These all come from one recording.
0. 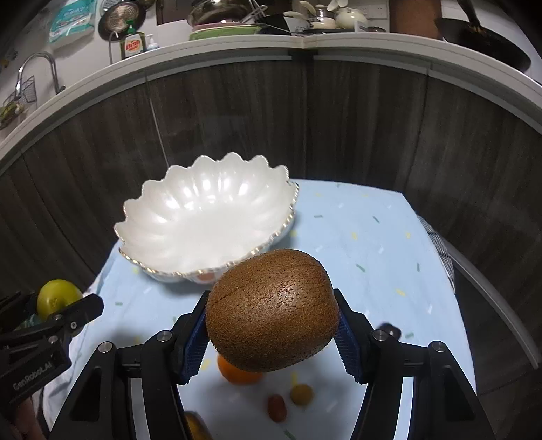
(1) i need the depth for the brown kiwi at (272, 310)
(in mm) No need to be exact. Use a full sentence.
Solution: In camera coordinates, the brown kiwi at (272, 310) has a depth of 72 millimeters.
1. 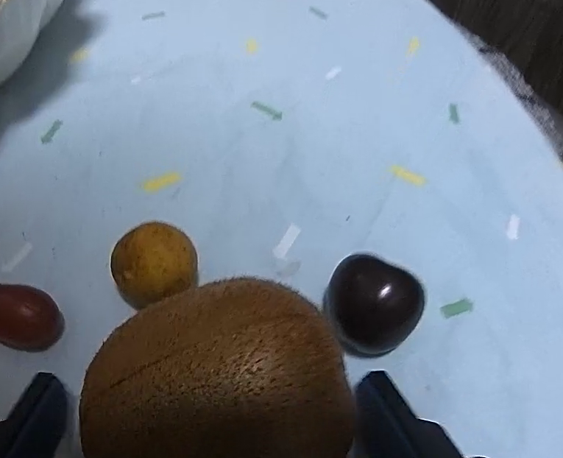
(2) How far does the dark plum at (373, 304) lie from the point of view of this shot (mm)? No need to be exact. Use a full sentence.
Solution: The distance from the camera to the dark plum at (373, 304) is 123 millimeters.
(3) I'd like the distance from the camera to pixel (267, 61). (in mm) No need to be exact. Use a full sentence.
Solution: The distance from the camera to pixel (267, 61) is 225 millimeters.
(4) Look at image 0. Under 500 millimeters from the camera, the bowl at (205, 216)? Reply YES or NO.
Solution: YES
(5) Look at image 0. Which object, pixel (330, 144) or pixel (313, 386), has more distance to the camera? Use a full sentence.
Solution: Ranking pixel (330, 144) and pixel (313, 386) by depth, the farther comes out as pixel (330, 144).
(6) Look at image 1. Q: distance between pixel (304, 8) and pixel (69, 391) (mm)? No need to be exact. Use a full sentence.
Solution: The estimated distance from pixel (69, 391) to pixel (304, 8) is 257 millimeters.
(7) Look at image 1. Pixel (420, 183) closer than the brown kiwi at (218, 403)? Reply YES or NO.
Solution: NO
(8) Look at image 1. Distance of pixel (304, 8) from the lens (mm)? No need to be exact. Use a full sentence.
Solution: Pixel (304, 8) has a depth from the camera of 269 millimeters.
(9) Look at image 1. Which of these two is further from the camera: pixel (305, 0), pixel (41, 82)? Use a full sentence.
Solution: Of pixel (305, 0) and pixel (41, 82), the one farther from the camera is pixel (305, 0).
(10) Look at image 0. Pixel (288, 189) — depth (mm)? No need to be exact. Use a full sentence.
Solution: The camera is separated from pixel (288, 189) by 320 millimeters.
